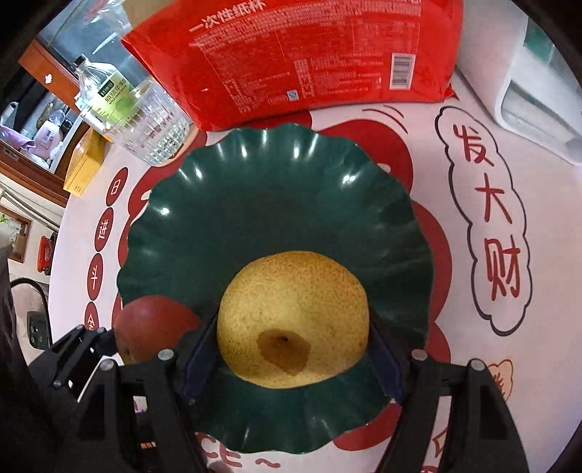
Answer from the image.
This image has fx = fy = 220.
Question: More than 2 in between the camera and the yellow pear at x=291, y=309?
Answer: Yes.

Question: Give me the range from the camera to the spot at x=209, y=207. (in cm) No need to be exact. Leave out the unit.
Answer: 17

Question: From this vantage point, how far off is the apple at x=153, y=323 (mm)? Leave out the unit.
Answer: 105

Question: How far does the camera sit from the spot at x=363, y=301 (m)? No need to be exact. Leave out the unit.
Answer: 0.09

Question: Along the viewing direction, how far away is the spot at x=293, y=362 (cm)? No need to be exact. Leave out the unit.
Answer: 8

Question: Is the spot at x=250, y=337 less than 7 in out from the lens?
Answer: Yes.

